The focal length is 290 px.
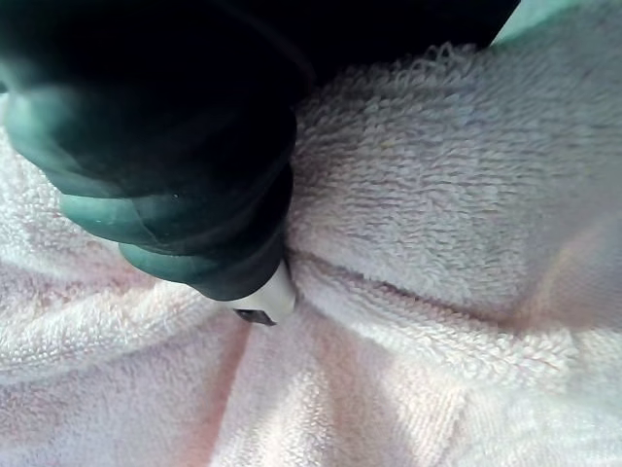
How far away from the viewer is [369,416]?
0.098m

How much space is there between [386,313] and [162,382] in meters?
0.074

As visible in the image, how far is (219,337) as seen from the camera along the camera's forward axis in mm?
94

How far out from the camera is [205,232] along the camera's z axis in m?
0.060

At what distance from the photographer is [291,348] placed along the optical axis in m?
0.095

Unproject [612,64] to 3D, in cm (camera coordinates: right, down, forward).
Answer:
(7.1, -4.2, 6.6)

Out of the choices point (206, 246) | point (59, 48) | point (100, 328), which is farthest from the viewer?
point (100, 328)

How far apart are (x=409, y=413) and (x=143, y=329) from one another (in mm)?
87

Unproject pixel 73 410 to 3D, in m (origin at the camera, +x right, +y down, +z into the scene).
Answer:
(-0.073, 0.052, 0.093)

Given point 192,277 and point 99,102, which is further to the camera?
point 192,277

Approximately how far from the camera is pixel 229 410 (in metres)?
0.100

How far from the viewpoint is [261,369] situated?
0.097 metres

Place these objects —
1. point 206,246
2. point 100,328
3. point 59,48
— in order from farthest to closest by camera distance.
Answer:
point 100,328 > point 206,246 > point 59,48

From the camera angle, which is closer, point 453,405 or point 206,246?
point 206,246

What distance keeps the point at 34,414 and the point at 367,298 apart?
0.363ft

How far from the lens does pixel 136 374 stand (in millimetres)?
93

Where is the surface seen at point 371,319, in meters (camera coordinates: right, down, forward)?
(0.019, 0.021, 0.083)

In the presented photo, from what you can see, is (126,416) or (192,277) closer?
(192,277)

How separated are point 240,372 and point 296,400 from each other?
0.021m

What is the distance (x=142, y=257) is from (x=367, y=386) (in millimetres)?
78

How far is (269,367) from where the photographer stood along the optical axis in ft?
0.317

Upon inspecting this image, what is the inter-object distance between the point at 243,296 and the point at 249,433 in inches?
2.32

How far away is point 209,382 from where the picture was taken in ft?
0.321
